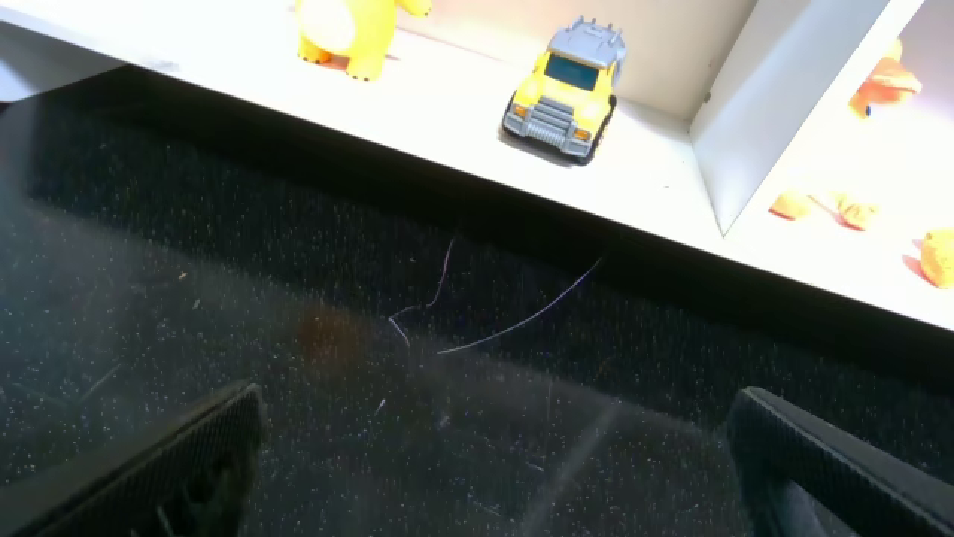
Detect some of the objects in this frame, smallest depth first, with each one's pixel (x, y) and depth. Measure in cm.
- small orange toy: [938, 245], 30.3 cm
- yellow toy truck: [567, 103], 30.3 cm

